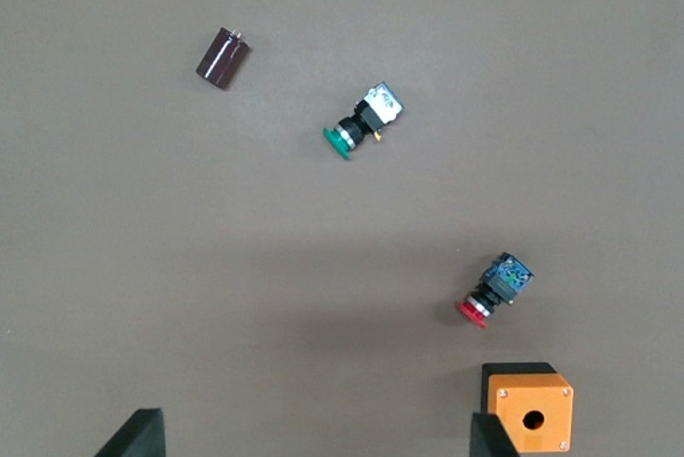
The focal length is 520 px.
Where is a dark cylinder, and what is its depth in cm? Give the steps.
Position in the image: (224, 57)
Edge pixels: (209, 83), (237, 35)
Apparent span = sqrt((237 - 209)^2 + (83 - 35)^2) = 56 px
Actual span: about 5.3 cm
Depth = focal length * actual span / apparent span = 520 * 5.3 / 56 = 49.2 cm
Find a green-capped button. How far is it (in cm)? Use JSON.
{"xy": [365, 122], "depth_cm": 51.3}
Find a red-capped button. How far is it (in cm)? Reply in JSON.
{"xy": [493, 289], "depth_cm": 54.0}
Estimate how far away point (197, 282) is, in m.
0.563
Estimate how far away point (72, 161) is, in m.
0.542
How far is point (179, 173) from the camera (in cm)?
54.5
